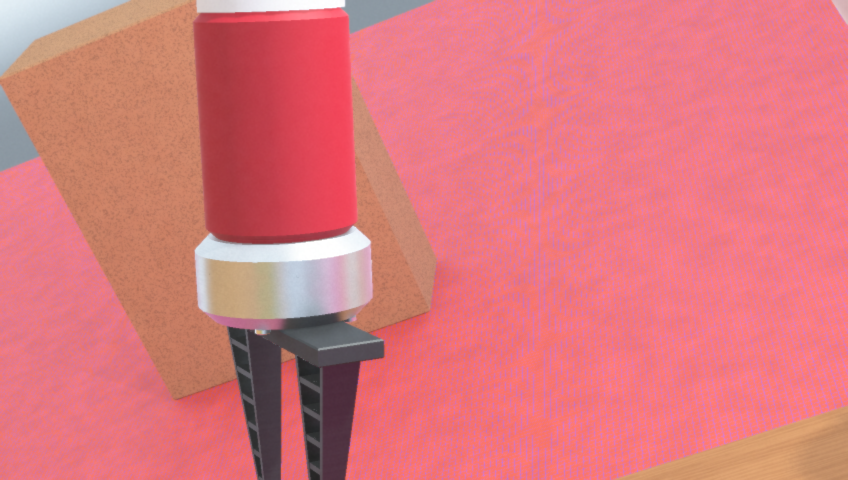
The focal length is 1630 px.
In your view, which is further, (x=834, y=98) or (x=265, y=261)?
(x=834, y=98)

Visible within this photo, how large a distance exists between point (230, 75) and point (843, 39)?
3.25 metres

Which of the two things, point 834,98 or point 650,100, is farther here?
point 650,100

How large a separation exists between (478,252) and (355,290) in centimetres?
283.8

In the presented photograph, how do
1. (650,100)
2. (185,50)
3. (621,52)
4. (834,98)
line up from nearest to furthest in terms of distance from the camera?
(185,50), (834,98), (650,100), (621,52)

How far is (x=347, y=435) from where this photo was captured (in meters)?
0.51

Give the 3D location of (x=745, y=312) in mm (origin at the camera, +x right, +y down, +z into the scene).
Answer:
(530, 119, 2680)

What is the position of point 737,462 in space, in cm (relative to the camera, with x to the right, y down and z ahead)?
(21.3, 15.1, 110.3)

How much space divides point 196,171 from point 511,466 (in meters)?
0.93

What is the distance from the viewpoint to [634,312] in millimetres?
2839

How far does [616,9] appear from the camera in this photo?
14.580 ft

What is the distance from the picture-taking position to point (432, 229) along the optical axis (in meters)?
3.57

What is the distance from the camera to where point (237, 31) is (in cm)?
49.6

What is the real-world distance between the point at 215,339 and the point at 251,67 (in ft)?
9.12

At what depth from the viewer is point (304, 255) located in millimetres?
505

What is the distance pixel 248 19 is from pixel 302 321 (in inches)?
3.74

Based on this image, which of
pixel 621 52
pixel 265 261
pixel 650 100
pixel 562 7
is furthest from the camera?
pixel 562 7

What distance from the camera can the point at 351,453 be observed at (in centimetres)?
280.4

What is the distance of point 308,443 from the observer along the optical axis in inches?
20.41

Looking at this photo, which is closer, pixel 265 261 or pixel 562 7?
pixel 265 261

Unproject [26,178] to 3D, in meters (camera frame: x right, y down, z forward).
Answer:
(-1.336, -0.207, 5.464)

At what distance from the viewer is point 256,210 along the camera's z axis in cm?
50.4
